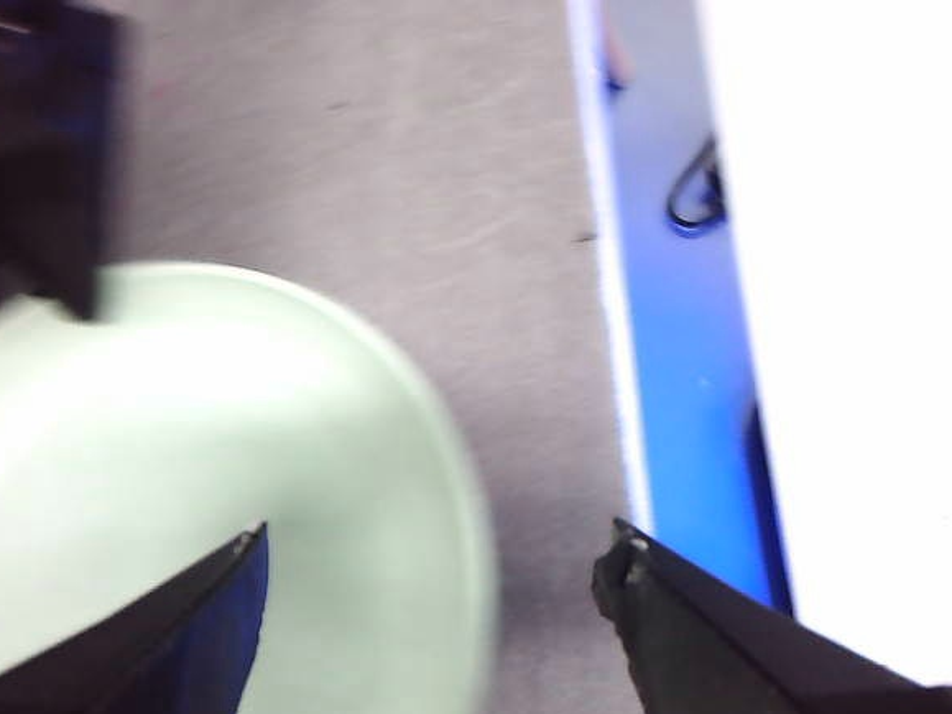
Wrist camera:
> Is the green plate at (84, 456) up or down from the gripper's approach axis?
down
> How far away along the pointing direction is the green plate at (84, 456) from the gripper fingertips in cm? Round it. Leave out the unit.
10
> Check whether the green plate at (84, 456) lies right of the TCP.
no
